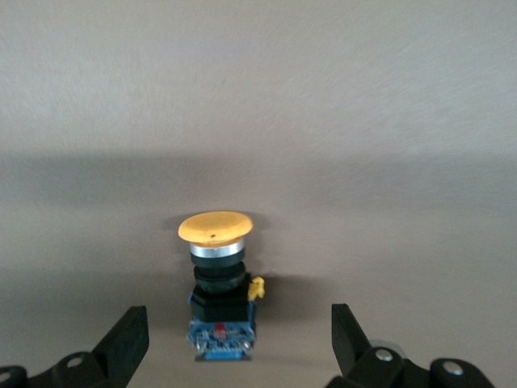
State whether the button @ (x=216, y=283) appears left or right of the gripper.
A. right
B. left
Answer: B
